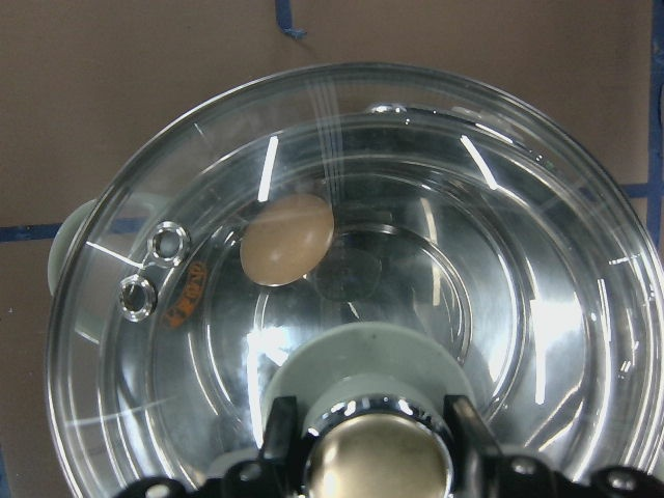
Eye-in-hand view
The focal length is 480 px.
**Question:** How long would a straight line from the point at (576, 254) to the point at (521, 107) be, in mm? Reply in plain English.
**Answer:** The distance is about 69mm.

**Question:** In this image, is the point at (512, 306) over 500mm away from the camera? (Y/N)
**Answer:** N

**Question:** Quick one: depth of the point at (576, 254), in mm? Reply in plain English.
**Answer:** Maybe 210mm.

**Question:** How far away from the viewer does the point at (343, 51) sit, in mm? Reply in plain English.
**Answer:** 306mm, roughly.

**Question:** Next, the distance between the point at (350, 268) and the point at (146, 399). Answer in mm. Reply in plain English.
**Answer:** About 128mm apart.

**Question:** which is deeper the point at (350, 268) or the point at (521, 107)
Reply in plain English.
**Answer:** The point at (350, 268) is further.

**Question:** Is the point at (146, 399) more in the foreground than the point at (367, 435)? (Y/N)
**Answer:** N

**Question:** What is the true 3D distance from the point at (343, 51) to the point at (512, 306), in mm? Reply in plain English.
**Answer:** Best guess: 188mm.

